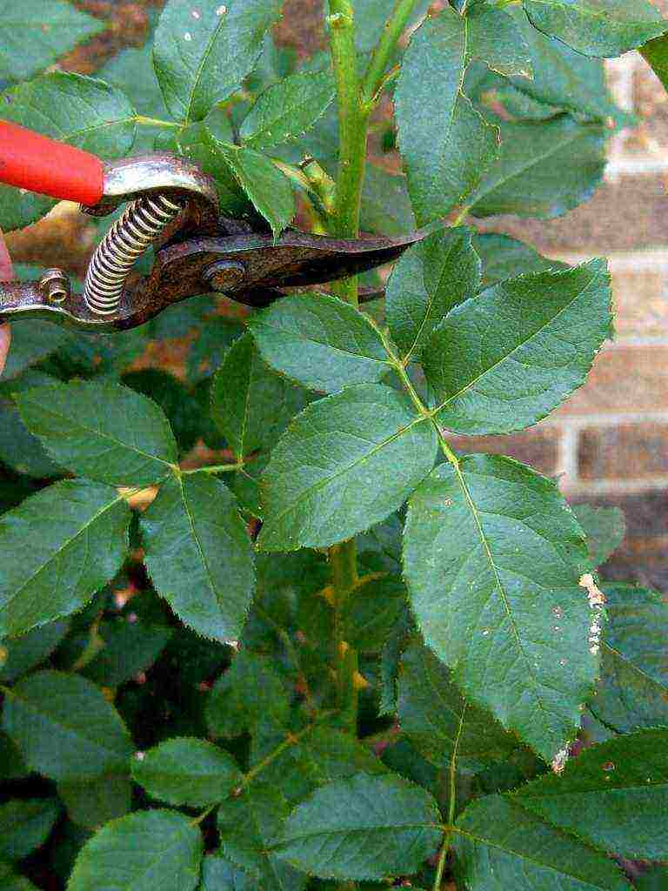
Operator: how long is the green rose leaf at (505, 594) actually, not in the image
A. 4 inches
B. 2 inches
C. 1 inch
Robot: B
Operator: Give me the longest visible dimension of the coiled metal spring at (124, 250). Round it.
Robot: 1 inch.
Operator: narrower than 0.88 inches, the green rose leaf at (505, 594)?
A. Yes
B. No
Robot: B
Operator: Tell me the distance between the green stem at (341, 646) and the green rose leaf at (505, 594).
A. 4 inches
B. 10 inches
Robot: A
